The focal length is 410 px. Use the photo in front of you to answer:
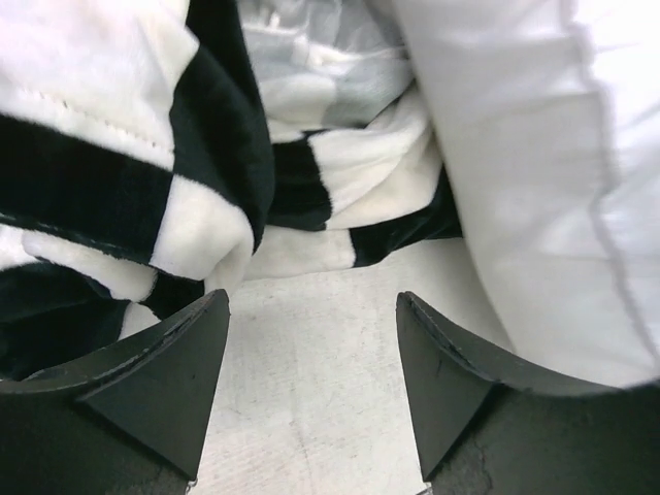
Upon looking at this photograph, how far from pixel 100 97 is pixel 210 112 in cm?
5.7

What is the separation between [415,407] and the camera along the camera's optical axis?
12.1cm

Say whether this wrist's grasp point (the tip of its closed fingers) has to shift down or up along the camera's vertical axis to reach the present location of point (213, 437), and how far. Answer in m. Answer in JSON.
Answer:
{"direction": "down", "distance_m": 0.114}

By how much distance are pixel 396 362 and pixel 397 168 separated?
0.560 feet

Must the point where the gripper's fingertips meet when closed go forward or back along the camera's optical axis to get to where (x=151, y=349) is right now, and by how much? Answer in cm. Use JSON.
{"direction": "back", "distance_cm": 6.1}

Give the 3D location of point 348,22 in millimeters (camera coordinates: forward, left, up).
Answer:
(304, -15, 173)

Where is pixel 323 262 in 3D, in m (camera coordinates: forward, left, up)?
(0.316, 0.004, -0.008)

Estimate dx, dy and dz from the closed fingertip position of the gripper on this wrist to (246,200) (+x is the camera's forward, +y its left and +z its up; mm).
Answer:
(62, 37, 44)

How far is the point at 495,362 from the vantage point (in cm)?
8.2

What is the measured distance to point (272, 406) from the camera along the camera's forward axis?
0.999 ft

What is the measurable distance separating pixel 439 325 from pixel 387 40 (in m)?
0.26

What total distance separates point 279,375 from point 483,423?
257 millimetres

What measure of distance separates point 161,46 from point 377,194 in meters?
0.16

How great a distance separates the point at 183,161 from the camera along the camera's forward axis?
173 mm

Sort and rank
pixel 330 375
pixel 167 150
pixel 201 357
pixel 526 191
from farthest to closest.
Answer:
pixel 330 375 > pixel 526 191 > pixel 167 150 > pixel 201 357

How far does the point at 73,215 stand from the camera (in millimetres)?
150

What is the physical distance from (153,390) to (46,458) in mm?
28

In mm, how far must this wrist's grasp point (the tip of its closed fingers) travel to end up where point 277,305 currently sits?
162

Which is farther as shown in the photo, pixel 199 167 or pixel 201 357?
pixel 199 167

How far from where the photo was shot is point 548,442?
0.05m

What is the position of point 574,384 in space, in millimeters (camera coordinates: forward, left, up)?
(67, -41, -22)

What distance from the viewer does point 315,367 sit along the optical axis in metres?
0.32

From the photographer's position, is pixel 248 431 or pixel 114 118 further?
pixel 248 431

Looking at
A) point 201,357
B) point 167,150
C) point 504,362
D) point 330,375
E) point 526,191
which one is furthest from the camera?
point 330,375

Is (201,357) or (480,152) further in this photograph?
(480,152)

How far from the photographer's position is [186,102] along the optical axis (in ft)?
0.62

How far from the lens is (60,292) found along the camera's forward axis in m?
0.23
